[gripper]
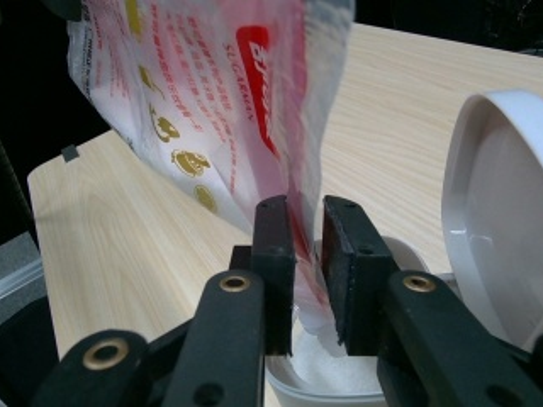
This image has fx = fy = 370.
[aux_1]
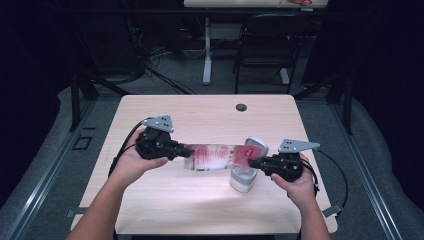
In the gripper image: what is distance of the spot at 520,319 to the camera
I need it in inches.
4.5
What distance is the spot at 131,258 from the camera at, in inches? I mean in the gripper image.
13.9
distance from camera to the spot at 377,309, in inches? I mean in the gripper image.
3.0
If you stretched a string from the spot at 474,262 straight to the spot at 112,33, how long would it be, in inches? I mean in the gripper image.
7.1
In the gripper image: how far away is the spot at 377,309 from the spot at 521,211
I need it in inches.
2.7
